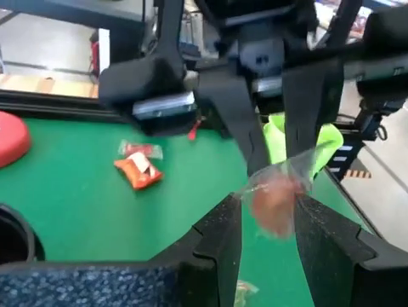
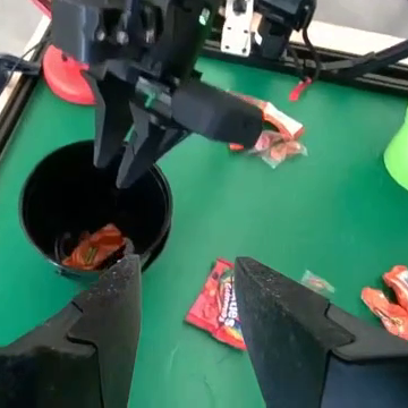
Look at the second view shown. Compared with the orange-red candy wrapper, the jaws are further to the left in the image.
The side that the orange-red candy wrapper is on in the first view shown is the left.
